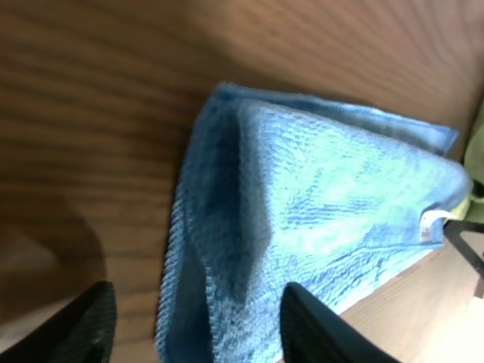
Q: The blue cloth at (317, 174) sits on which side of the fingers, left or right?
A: right
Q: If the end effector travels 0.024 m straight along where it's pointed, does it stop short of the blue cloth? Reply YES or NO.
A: YES
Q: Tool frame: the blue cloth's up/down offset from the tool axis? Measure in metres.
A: 0.016 up
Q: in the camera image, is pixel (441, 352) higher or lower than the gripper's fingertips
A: lower
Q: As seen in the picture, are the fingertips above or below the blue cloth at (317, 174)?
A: below
